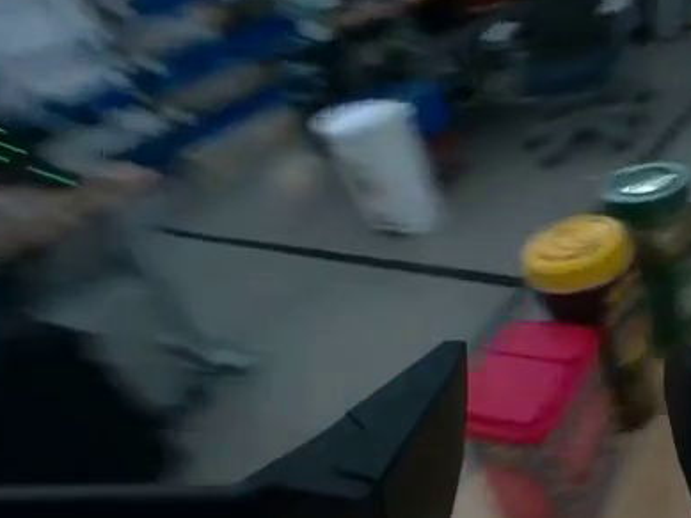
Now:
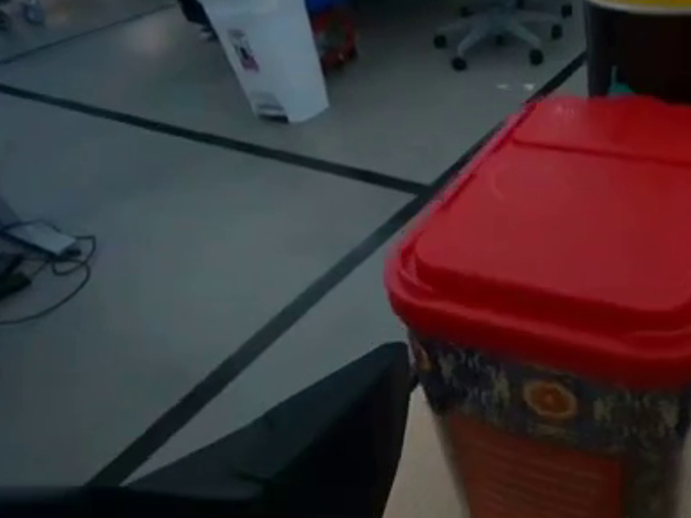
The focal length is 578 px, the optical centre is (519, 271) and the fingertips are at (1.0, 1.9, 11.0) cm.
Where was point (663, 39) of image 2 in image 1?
[568, 303]
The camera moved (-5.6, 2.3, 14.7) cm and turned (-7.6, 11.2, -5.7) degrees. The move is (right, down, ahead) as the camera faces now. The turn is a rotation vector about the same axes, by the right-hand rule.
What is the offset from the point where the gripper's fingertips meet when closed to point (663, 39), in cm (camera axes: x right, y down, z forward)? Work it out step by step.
In image 1: (568, 303)
Lens distortion: small
With the camera's turn undone = (568, 303) rotated by (7.6, -11.2, 5.7) degrees = (455, 225)
Disparity in x = 455 - 663 = -208 px
Pixels from centre = 455 - 519 = -64 px
Depth = (focal length * move right - pixels from centre * move ahead) / disparity = (578 * (-5.6) - (-64) * 14.7) / (-208) = (-3236.8 - (-940.8)) / (-208) = -2296 / (-208) = 11.0 cm
Right of the camera = (x - centre x) * depth / focal length = (663 - 519) * 11.0 / 578 = 2.7 cm
Down from the camera = (y - centre y) * depth / focal length = (39 - 271) * 11.0 / 578 = -4.4 cm
Offset = (right, down, depth) - fingertips = (2.7, -4.4, 11.0) - (1.0, 1.9, 11.0) = (1.7, -6.3, 0.0) cm
Between the fingers? no
